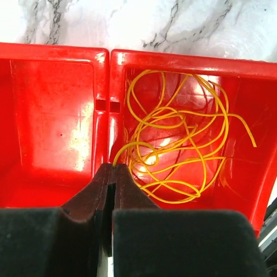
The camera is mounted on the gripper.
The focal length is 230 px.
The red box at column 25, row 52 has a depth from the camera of 14cm.
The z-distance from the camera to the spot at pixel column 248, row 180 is 18cm.
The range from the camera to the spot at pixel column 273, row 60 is 21cm.
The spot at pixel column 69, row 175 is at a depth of 26cm.
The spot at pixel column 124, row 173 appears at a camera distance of 12cm.
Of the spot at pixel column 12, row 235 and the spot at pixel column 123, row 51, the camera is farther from the spot at pixel column 123, row 51.
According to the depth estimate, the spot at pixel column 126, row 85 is 14cm from the camera.
